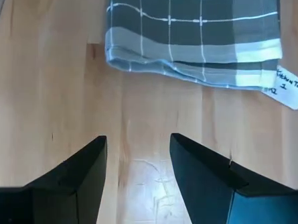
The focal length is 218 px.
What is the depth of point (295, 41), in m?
0.243
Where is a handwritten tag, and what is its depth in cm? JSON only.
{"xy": [290, 88], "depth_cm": 23.8}
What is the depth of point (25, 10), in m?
0.250
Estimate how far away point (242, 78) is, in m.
0.232
